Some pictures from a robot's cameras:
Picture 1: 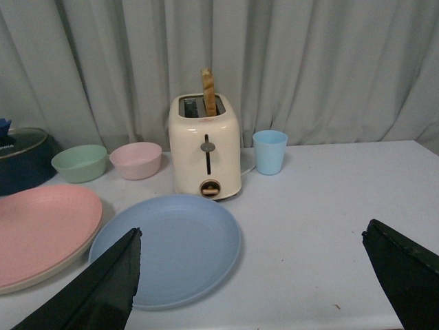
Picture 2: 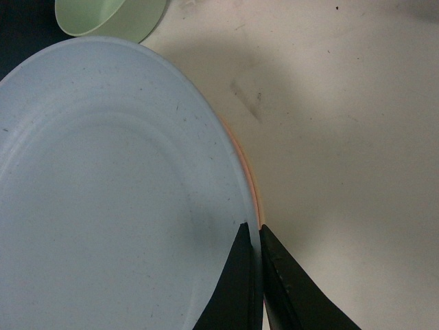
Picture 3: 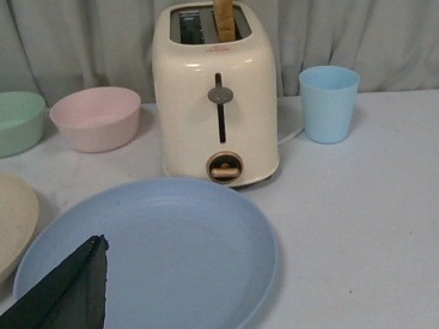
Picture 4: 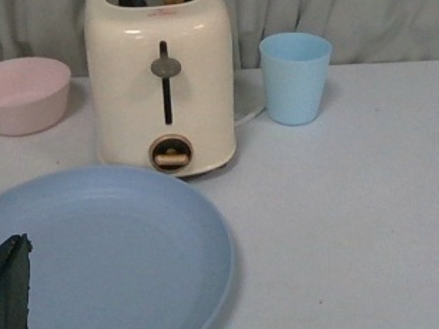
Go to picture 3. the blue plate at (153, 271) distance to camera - 17.5 in
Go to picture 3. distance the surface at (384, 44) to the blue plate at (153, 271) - 18.5 in
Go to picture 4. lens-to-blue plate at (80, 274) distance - 17.4 in
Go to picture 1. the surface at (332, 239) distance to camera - 17.6 in
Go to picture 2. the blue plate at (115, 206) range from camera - 5.7 in
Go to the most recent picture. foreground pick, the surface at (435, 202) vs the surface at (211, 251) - The surface at (211, 251)
